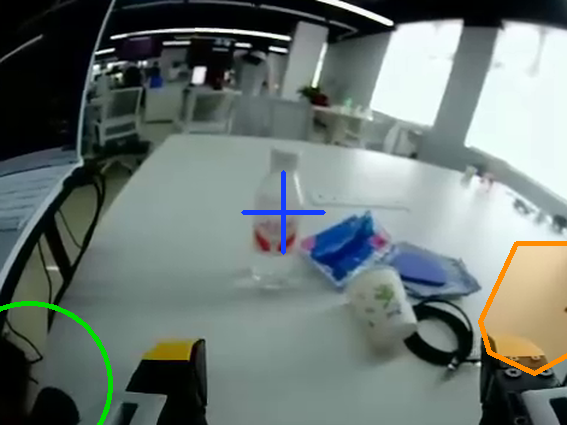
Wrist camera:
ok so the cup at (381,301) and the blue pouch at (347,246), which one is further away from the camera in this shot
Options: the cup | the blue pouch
the blue pouch
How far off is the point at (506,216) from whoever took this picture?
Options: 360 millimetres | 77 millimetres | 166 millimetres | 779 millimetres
779 millimetres
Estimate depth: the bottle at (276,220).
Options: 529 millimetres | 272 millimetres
272 millimetres
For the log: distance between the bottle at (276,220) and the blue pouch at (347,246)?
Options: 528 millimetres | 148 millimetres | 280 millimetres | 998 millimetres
148 millimetres
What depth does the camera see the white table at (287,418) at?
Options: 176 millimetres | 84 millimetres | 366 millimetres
176 millimetres
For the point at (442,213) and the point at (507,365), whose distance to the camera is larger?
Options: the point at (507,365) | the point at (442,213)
the point at (442,213)
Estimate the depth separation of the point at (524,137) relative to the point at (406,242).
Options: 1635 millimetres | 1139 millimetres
1139 millimetres
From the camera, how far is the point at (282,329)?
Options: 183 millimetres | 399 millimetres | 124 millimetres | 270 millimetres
270 millimetres
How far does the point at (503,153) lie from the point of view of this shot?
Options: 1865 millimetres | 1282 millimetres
1865 millimetres
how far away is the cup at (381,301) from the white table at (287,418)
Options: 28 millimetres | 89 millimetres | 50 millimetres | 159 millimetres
159 millimetres
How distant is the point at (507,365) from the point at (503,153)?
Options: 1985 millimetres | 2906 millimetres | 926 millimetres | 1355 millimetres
2906 millimetres
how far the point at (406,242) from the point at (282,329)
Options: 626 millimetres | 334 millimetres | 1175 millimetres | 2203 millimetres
334 millimetres
